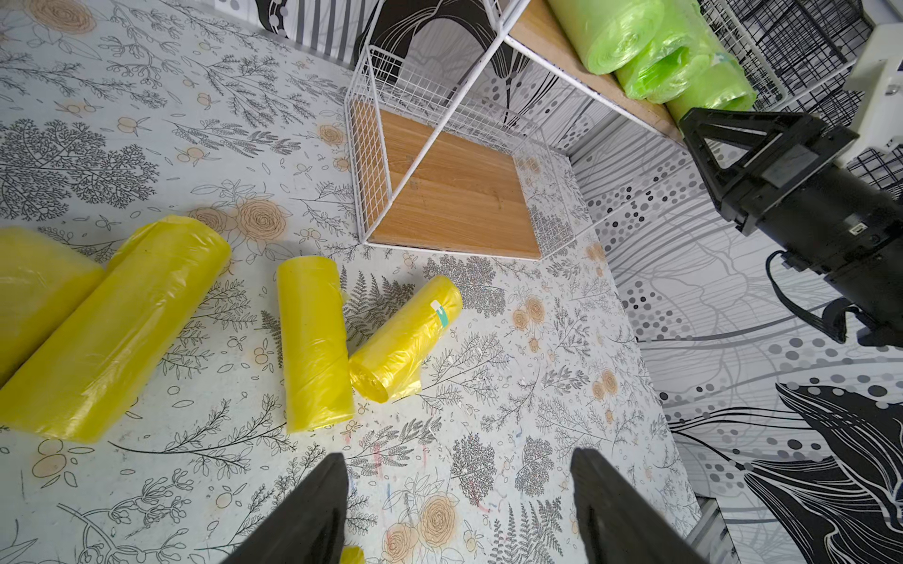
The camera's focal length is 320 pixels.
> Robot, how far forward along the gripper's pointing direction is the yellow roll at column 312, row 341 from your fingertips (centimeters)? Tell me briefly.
14.4 cm.
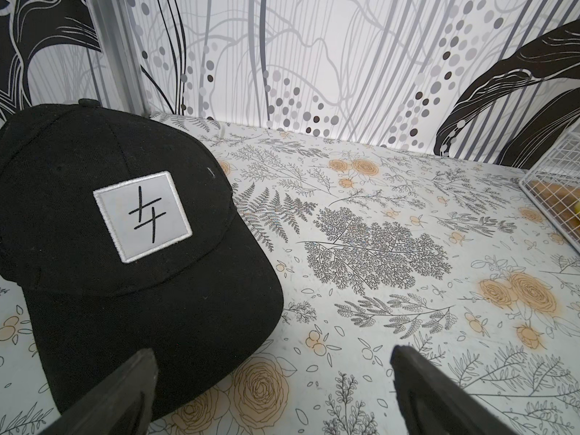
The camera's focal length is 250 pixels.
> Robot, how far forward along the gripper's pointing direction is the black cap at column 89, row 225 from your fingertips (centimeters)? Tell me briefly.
7.7 cm.
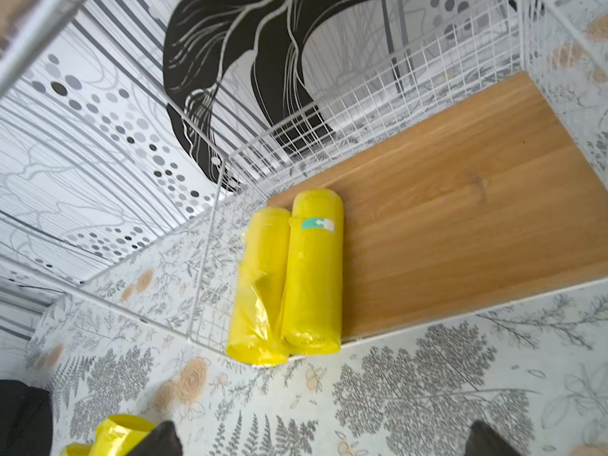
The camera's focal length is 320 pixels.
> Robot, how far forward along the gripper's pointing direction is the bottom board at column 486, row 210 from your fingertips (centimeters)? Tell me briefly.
16.7 cm.
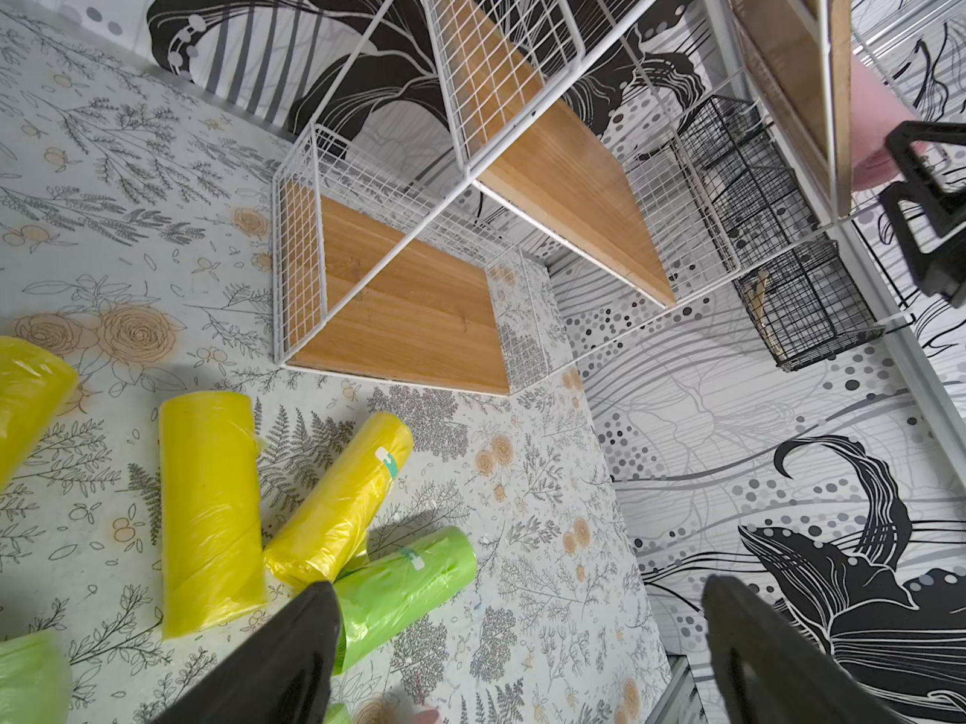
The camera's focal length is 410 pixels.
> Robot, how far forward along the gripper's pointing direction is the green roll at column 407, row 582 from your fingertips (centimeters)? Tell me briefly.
14.9 cm.
